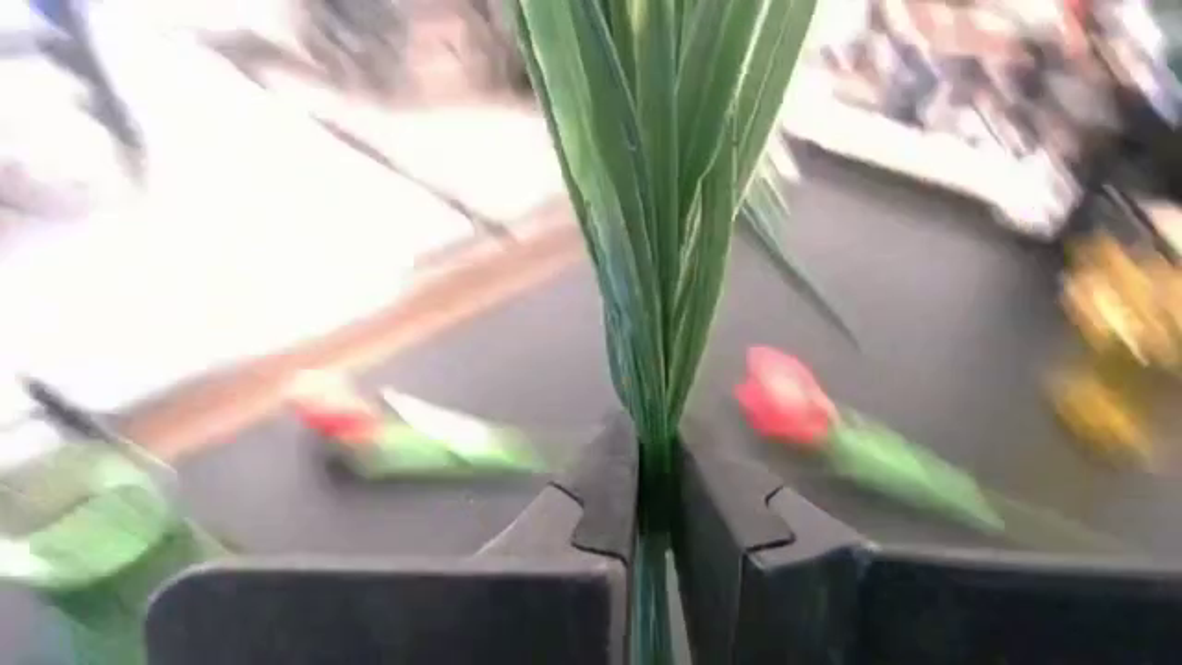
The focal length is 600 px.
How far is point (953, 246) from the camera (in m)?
0.65
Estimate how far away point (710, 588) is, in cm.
6.8
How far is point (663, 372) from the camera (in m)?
0.10
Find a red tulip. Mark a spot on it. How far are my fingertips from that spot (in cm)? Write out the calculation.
Where the fingertips would meet: at (650, 443), depth ≈ 11.0 cm
Red tulip: at (785, 403), depth ≈ 42.8 cm
Ahead = object depth − fingertip depth = 42.8 − 11.0 = 31.8 cm
Right of the fingertips ≈ 12.7 cm
Down from the fingertips ≈ 2.8 cm
Straight-line distance = √(ahead² + right² + down²) = √(31.8² + 12.7² + 2.8²) = 34.4 cm
